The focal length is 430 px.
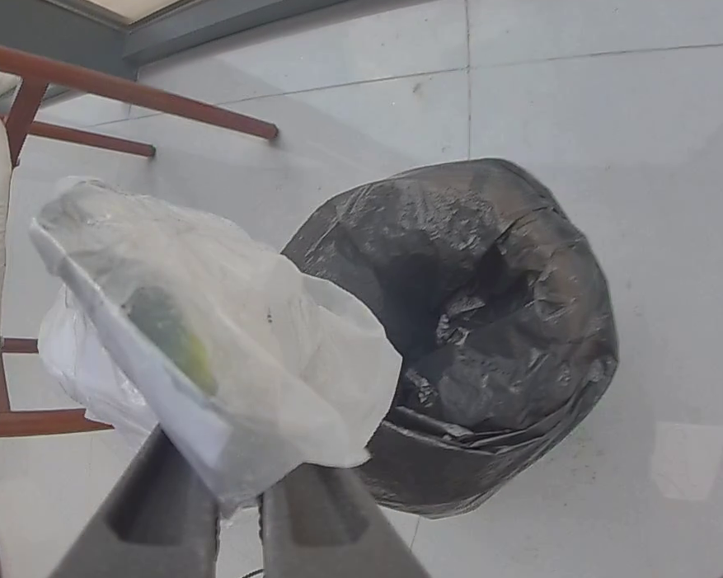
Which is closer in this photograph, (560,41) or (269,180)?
(560,41)

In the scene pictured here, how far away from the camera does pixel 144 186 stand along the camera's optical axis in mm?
814

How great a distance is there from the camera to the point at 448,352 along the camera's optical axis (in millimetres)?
312

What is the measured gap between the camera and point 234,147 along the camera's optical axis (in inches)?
27.04

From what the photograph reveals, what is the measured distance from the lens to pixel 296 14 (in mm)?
610

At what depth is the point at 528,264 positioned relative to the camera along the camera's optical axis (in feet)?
0.85

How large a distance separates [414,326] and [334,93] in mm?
401

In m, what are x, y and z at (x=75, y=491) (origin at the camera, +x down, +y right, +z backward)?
(0.619, -0.736, -1.011)

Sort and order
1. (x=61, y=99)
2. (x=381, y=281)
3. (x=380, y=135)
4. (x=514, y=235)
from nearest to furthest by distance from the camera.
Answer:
1. (x=514, y=235)
2. (x=381, y=281)
3. (x=380, y=135)
4. (x=61, y=99)

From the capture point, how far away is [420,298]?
0.34m

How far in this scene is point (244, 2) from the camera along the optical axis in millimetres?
603

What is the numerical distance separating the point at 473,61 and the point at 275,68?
334 millimetres

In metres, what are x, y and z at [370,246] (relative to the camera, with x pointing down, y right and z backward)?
(-0.031, 0.007, -0.320)

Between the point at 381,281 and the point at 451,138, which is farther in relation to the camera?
the point at 451,138

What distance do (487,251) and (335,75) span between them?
0.44 meters

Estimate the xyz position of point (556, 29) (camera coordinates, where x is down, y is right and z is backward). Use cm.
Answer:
(-28.3, 25.0, -44.1)

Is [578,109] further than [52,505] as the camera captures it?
No

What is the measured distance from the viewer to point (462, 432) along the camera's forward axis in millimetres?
269

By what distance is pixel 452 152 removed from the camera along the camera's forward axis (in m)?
0.52

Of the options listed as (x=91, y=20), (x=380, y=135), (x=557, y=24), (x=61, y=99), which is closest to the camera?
(x=557, y=24)

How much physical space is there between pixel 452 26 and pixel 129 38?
2.490 ft

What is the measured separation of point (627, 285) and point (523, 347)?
9.83 inches

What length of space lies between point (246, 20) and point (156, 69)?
313mm
